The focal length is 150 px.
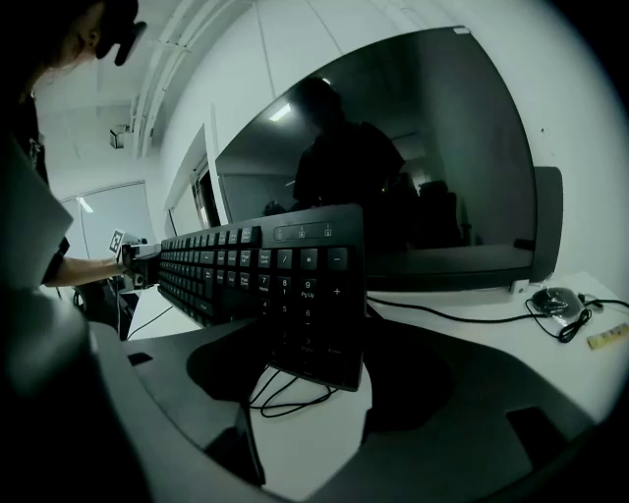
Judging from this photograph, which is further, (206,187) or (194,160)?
(206,187)

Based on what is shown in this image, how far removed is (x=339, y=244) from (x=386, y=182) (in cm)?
14.5

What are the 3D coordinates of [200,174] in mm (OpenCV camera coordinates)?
(-1154, -741, 1200)

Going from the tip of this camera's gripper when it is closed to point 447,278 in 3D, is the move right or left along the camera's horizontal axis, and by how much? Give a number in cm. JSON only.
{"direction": "right", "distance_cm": 18.2}

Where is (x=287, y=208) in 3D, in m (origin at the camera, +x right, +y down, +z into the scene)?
(-0.051, -0.072, 0.267)

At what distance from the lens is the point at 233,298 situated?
0.10m

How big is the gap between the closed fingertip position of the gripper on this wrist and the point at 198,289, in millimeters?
99

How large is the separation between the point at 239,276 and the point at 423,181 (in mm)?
213

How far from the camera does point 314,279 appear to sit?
0.08 metres

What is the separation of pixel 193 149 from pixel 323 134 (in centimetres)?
139.4

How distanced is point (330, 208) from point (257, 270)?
0.06 meters

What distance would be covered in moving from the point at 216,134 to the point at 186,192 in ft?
4.16

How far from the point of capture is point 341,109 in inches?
6.46

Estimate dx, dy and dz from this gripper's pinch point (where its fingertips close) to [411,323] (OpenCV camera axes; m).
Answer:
(0.182, 0.086, 0.121)

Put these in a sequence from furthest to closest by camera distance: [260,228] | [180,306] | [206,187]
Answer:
[206,187], [180,306], [260,228]

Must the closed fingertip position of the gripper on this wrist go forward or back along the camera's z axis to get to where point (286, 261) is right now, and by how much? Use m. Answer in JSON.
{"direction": "back", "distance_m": 0.020}

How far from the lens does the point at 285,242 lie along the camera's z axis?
0.09 metres

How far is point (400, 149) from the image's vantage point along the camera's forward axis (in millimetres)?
148

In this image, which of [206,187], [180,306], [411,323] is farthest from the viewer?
[206,187]

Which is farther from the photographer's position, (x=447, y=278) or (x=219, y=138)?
(x=219, y=138)

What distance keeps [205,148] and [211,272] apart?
1.47m

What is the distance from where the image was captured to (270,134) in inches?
9.32

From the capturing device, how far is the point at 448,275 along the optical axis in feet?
0.51

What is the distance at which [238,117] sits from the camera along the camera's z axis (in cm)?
55.1

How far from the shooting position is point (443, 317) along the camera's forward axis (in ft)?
0.68

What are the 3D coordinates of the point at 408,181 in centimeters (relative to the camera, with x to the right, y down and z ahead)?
(11.3, -8.1, 15.6)

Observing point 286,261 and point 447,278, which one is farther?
point 447,278
